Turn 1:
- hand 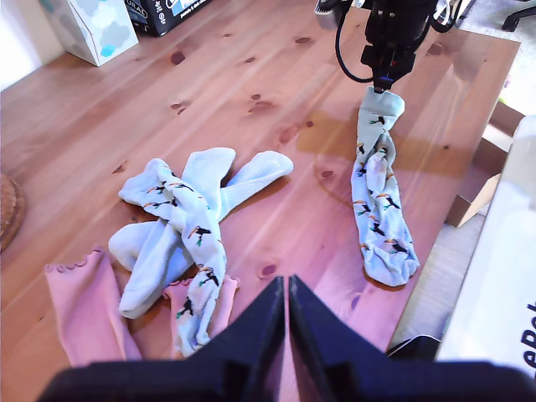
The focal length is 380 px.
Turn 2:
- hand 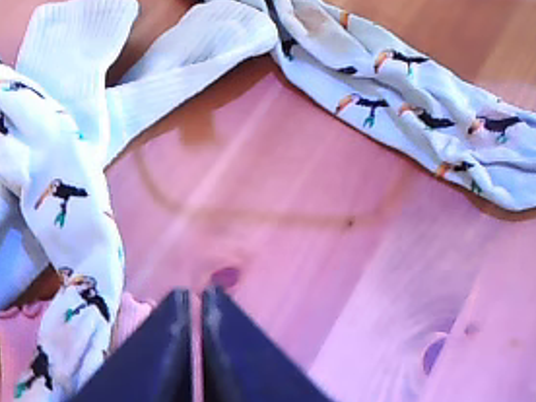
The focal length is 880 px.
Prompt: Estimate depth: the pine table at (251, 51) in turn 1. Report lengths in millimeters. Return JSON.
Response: {"estimate_mm": 690}

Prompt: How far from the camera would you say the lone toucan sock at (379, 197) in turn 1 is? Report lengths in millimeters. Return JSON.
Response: {"estimate_mm": 443}

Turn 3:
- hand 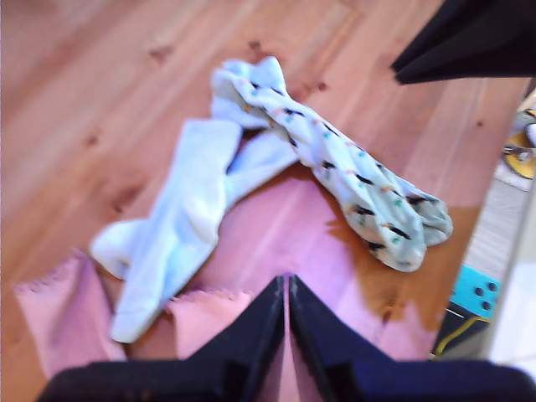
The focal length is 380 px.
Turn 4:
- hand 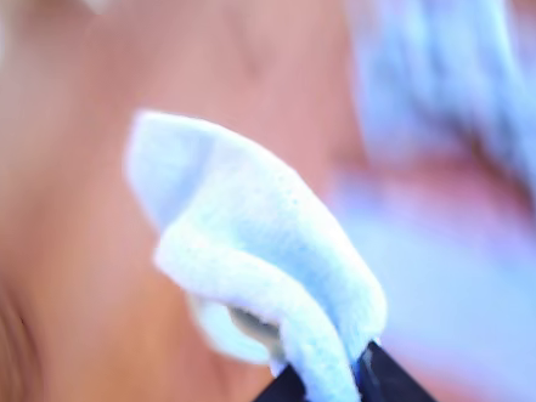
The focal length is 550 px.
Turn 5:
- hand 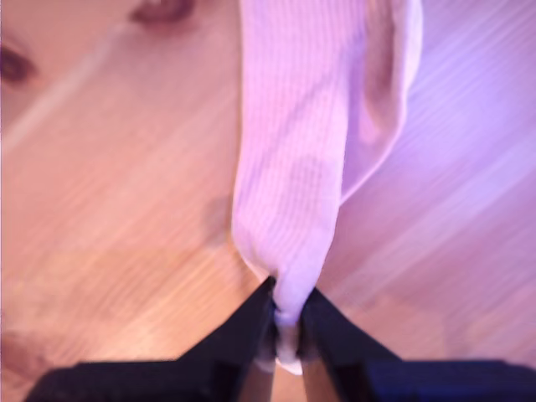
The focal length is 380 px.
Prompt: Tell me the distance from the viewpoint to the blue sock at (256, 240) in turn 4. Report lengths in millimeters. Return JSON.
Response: {"estimate_mm": 137}

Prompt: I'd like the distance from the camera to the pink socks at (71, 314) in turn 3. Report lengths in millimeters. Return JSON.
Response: {"estimate_mm": 332}

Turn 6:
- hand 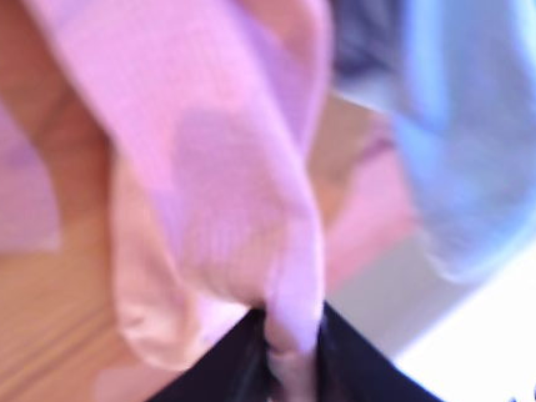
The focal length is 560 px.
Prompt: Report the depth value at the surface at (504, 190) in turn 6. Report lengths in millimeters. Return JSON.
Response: {"estimate_mm": 154}

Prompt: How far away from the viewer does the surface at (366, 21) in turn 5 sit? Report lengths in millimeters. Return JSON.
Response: {"estimate_mm": 138}

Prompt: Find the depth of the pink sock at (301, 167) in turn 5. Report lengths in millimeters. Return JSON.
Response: {"estimate_mm": 143}

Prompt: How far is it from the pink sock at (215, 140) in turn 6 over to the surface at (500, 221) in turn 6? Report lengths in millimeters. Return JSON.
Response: {"estimate_mm": 81}

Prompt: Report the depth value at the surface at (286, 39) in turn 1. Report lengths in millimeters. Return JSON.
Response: {"estimate_mm": 704}

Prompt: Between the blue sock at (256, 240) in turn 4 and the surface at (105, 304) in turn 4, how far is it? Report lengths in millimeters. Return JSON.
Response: {"estimate_mm": 282}

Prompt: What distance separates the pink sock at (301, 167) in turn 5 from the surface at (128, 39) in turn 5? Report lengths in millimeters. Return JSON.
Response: {"estimate_mm": 87}

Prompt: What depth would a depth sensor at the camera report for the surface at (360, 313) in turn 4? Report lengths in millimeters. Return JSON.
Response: {"estimate_mm": 123}

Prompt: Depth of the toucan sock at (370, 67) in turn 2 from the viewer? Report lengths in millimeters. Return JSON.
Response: {"estimate_mm": 456}

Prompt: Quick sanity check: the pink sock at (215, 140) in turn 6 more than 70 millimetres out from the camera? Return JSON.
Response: {"estimate": true}

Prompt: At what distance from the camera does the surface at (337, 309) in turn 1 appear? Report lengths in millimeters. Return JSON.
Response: {"estimate_mm": 386}

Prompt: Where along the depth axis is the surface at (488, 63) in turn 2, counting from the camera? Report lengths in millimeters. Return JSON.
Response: {"estimate_mm": 481}

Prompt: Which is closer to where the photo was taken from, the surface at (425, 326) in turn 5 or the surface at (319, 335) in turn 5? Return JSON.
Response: {"estimate": "surface at (319, 335) in turn 5"}

